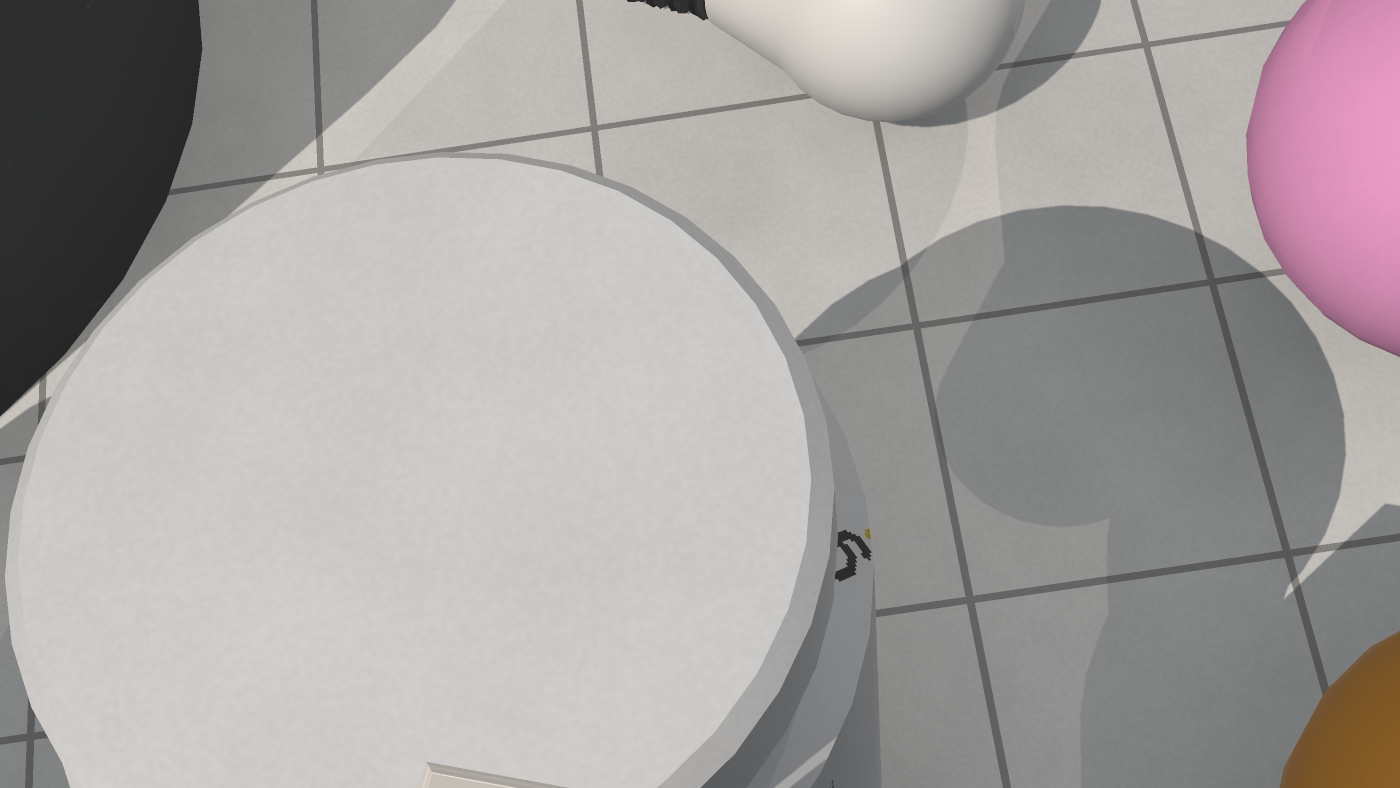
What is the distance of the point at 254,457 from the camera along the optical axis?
0.190 metres

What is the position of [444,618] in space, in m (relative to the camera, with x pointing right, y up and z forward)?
(-0.022, -0.020, 0.181)

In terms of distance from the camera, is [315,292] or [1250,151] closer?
[315,292]

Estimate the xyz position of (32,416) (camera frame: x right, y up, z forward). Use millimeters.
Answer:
(-113, -4, 351)

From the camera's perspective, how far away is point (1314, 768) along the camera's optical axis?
0.259 m

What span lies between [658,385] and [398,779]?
0.043 m

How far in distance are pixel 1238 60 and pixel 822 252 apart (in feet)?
0.270

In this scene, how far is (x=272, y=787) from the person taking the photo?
0.574 feet

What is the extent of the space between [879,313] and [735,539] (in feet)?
0.551

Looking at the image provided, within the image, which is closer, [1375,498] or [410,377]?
[410,377]

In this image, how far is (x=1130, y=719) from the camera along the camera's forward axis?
310mm

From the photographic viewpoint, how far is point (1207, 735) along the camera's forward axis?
1.009 feet

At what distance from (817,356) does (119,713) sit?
0.181m

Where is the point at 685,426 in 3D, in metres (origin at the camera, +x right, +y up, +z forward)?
(-0.001, -0.003, 0.188)

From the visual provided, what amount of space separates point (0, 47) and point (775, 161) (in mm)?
130

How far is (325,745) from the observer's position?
176 mm

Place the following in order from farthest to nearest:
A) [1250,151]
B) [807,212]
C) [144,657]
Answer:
[807,212]
[1250,151]
[144,657]

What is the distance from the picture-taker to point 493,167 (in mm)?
203

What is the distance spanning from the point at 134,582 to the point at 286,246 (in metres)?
0.036

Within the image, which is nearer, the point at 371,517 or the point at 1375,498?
the point at 371,517

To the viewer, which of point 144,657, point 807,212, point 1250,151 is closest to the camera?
point 144,657

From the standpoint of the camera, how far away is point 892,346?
343 mm

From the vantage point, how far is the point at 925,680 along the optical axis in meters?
0.315
